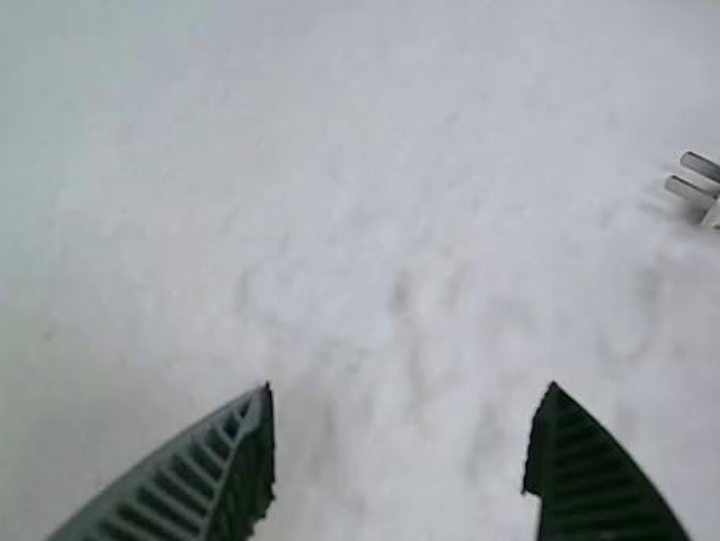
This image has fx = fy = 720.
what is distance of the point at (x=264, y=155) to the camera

10.2in

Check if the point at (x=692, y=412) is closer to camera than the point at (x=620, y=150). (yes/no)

yes

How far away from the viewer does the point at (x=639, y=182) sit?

9.6in

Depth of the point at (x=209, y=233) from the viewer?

9.5in

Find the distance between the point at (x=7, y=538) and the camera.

7.4in

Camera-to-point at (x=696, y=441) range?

7.7in

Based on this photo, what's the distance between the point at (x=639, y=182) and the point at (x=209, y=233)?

5.7in

